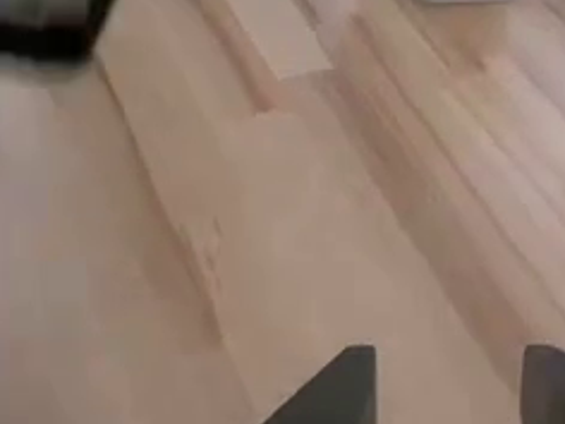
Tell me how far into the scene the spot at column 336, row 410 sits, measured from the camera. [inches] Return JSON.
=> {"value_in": 3.2}
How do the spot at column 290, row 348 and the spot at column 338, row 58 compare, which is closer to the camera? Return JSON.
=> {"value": "spot at column 290, row 348"}
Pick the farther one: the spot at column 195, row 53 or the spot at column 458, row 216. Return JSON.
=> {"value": "spot at column 195, row 53"}
